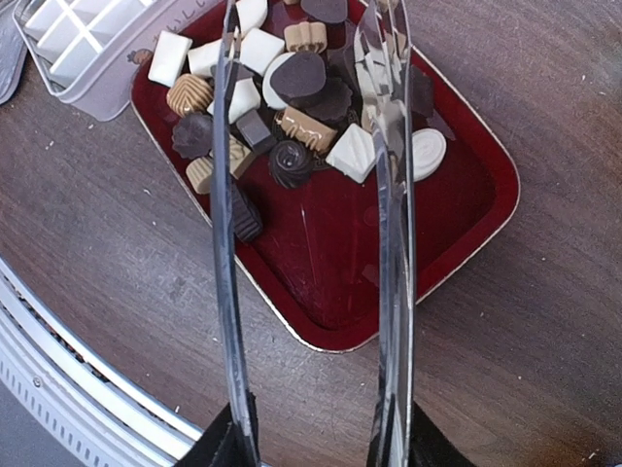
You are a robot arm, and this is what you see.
Input: gripper has to go right for the chocolate at (293, 164)?
Output: No
Input: What's the spacing between the jaw tips and the white-divided metal tin box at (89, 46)? No need to be exact. Tell me briefly.
Output: Around 0.27 metres, I'd say.
Input: What is the current distance between the fingertips and the red tray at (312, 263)? No need to be exact. Tell me briefly.
Output: 0.11 metres in a straight line.
Input: Checking: how far is the chocolate at (293, 164) from my camera right now? No need to be exact. Answer in a sentence.
Output: That's 0.18 metres.
